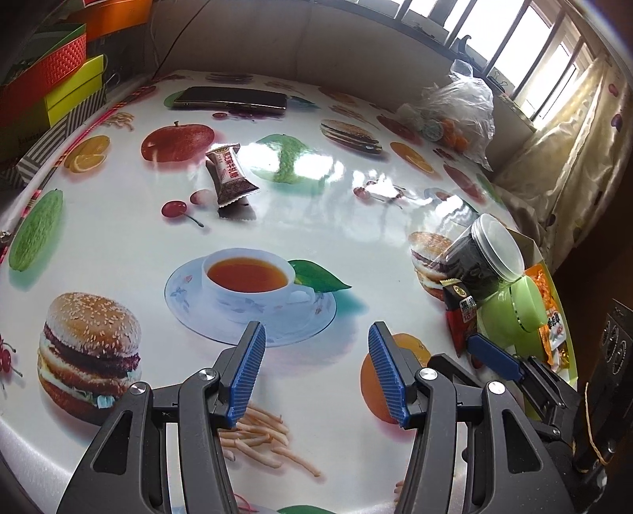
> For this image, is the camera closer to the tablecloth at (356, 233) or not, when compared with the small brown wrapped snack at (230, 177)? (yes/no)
No
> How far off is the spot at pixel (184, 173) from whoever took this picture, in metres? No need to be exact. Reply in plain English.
In camera coordinates, the spot at pixel (184, 173) has a depth of 0.18 m.
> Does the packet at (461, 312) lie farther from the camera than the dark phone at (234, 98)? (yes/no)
No
